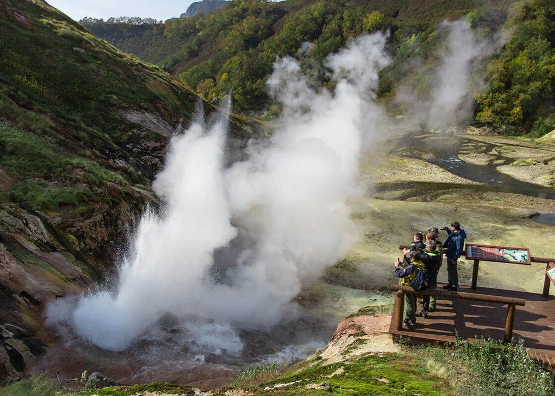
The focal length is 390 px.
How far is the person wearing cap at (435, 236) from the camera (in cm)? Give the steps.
Edge pixels: (429, 228), (441, 246)
Physical span: about 38.4 cm
Apparent span = sqrt((441 - 429)^2 + (246 - 228)^2) = 22 px
Depth = focal length * physical span / apparent span = 390 * 38.4 / 22 = 680.7 cm
